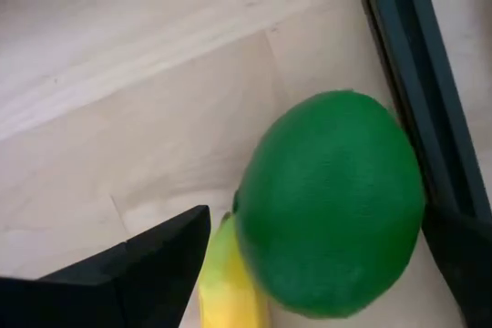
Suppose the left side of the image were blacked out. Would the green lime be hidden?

no

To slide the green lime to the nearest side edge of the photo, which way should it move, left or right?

right

